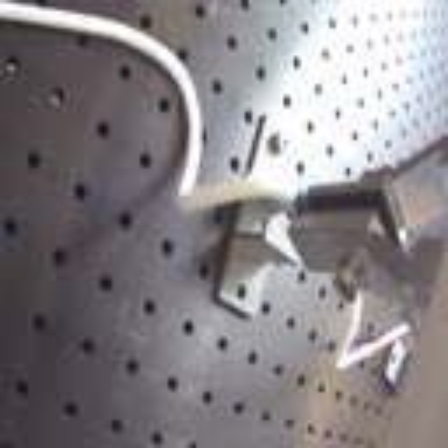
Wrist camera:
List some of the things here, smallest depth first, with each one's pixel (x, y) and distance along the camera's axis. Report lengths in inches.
- metal bracket: [260, 239]; 7.4 in
- metal bracket: [397, 358]; 12.5 in

